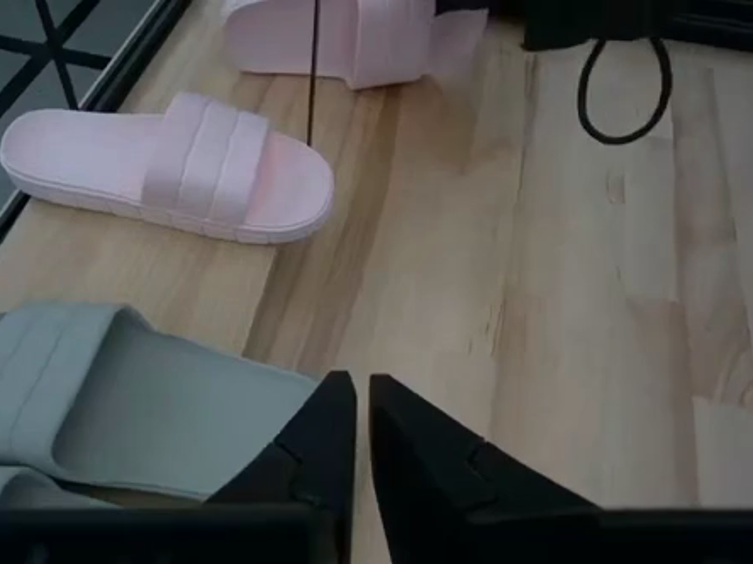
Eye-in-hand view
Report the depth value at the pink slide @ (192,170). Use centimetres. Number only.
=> 37.4
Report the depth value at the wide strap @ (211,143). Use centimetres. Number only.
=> 38.4
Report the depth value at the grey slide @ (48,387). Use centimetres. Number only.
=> 27.8
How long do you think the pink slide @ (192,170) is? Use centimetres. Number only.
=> 24.7
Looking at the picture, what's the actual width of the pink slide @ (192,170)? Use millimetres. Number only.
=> 94
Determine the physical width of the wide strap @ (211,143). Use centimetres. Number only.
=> 7.1
